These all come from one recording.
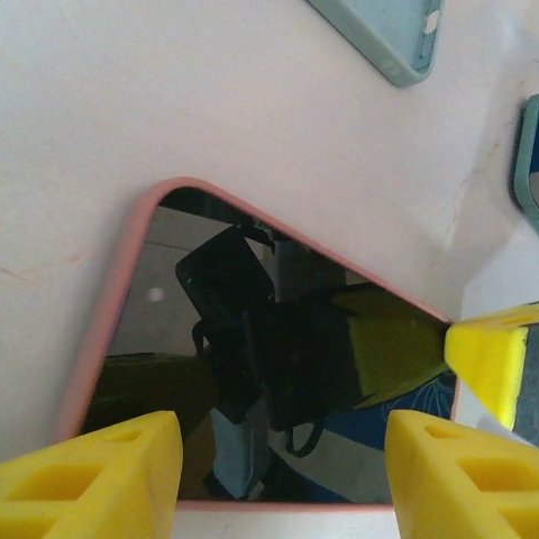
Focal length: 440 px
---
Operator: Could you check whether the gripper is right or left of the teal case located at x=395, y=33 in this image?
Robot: Left.
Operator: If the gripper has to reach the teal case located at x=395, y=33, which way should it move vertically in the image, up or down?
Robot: Up.
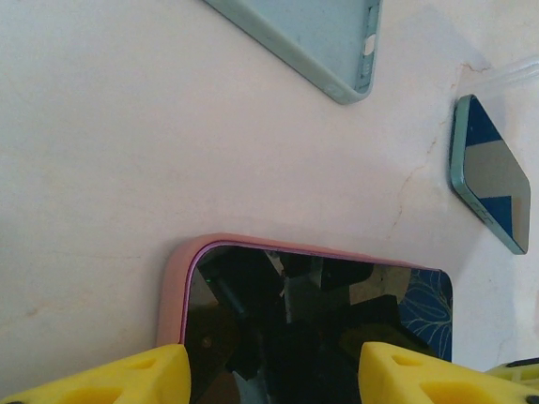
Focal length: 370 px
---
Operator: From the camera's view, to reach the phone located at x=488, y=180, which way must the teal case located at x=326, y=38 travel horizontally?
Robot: Right.
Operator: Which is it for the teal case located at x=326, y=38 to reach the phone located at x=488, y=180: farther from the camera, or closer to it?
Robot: Farther.
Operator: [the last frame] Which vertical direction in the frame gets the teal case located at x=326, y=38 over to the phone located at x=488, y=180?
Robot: Down.
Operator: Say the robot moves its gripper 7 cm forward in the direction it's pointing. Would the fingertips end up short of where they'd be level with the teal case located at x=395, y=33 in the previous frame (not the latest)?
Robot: Yes.
